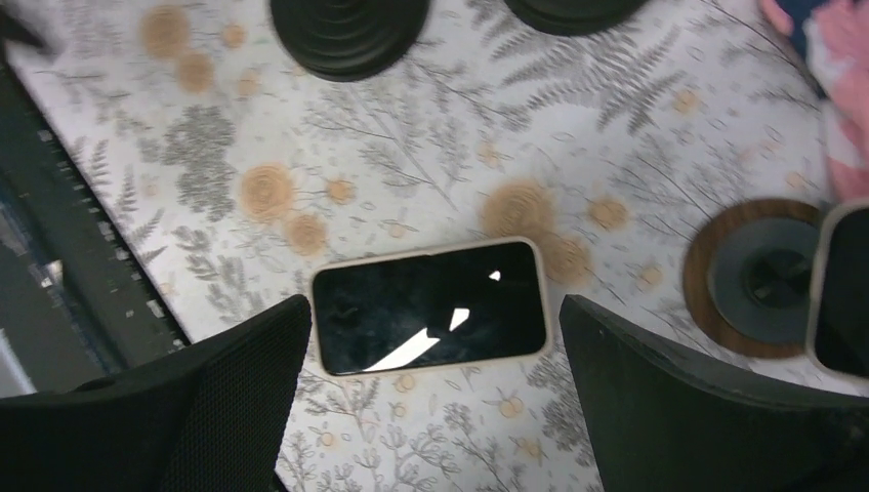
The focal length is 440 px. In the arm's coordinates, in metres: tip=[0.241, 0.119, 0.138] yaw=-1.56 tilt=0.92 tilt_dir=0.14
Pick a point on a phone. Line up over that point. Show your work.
Phone: pixel (432, 308)
Where the gripper would land: (470, 287)
Offset right in the picture ≈ -0.024 m
Offset up in the picture ≈ -0.013 m
Picture right, in the arm's axes = (cos(yaw), sin(yaw)) = (cos(-1.56), sin(-1.56)) = (0.011, -1.000)
Picture up, in the arm's axes = (-sin(yaw), cos(yaw)) = (1.000, 0.011)
Move = offset right × picture right + offset up × picture up = -0.024 × (0.011, -1.000) + (-0.013) × (1.000, 0.011) = (-0.013, 0.024) m
Target = tip + move = (0.241, 0.119) + (-0.013, 0.024) = (0.228, 0.143) m
Distance to move = √((-0.013)² + 0.024²) = 0.027 m
Lined up before moving (within 0.02 m)? 0.027 ≥ 0.02, so no
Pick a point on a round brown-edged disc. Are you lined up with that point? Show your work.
Round brown-edged disc: pixel (761, 209)
Where the gripper would land: (470, 287)
Offset right in the picture ≈ 0.166 m
Offset up in the picture ≈ 0.045 m
Picture right, in the arm's axes = (cos(yaw), sin(yaw)) = (cos(-1.56), sin(-1.56)) = (0.011, -1.000)
Picture up, in the arm's axes = (-sin(yaw), cos(yaw)) = (1.000, 0.011)
Move = offset right × picture right + offset up × picture up = 0.166 × (0.011, -1.000) + 0.045 × (1.000, 0.011) = (0.047, -0.166) m
Target = tip + move = (0.241, 0.119) + (0.047, -0.166) = (0.288, -0.047) m
Distance to move = √(0.047² + (-0.166)²) = 0.173 m
Lined up (within 0.02 m)? 0.173 ≥ 0.02, so no
